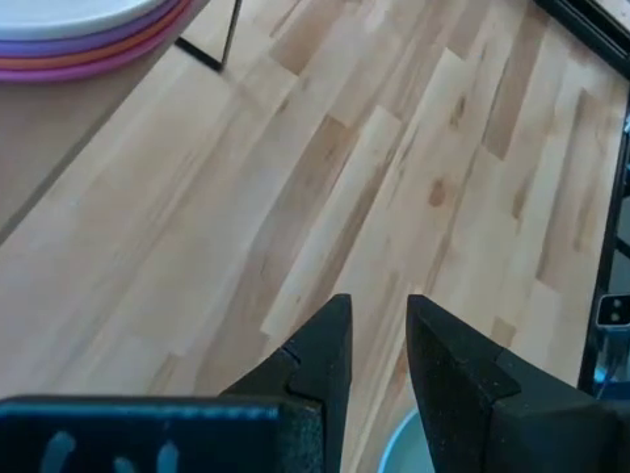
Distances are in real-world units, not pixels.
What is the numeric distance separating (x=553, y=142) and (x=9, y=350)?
2.091 feet

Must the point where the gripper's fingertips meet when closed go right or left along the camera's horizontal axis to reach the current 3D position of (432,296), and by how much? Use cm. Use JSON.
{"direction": "right", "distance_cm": 10.5}

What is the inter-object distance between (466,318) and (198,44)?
0.39 metres

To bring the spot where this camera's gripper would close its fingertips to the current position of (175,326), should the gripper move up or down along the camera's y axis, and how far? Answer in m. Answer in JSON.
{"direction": "down", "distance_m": 0.053}

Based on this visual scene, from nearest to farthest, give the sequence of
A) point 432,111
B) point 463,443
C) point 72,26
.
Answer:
point 463,443
point 72,26
point 432,111

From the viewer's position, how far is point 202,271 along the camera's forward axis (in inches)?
14.53

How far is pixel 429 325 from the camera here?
0.275ft

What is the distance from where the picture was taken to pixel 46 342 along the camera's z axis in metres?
0.32

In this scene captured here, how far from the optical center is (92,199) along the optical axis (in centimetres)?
35.6

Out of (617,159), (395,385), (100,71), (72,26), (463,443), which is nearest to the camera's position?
(463,443)

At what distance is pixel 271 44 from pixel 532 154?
35.9cm

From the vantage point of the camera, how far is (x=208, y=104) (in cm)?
41.0

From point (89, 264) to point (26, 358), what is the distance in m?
0.08

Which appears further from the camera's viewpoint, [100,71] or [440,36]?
[440,36]

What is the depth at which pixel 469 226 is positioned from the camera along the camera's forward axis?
0.48 m

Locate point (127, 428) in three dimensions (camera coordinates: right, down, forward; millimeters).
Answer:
(-15, 16, 35)

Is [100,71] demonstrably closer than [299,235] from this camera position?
Yes

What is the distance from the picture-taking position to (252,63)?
438 mm

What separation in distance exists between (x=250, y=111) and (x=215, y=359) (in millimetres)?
235

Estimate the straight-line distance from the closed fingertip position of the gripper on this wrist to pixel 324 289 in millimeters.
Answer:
294

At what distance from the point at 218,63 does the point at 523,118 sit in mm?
399

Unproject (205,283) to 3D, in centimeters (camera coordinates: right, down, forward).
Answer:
(-9.2, 4.0, 36.7)

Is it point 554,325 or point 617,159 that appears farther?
point 617,159

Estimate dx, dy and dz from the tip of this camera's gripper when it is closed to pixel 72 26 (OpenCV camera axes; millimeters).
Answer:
(-115, -104, 69)

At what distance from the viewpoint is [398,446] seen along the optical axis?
37.8 centimetres

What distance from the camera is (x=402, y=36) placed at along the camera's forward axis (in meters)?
0.52

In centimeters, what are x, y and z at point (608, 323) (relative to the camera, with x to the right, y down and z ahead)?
(34.7, 10.3, 47.5)
